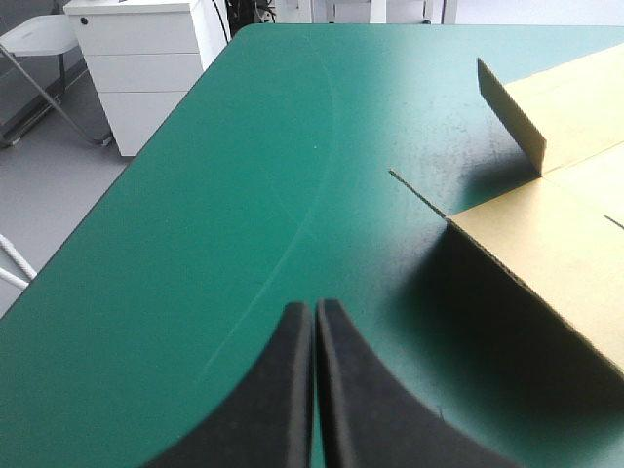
- What's the 3D distance the spot at pixel (x=47, y=126) to the spot at pixel (x=420, y=294)? Roughly is fine.
- It comes to 235 centimeters.
- What's the distance from my viewpoint to the spot at pixel (x=312, y=113)? Roughly is fine.
- I'd say 53 centimeters.
- Guess how far the spot at pixel (x=87, y=140) is from the lens. Roughly is fine.
- 204 centimeters.
- The spot at pixel (x=47, y=126) is it farther from camera than the spot at pixel (x=364, y=47)?
- Yes.
- distance camera the spot at pixel (x=476, y=74)
Roughly is fine.
- Somewhere near 58 centimeters.
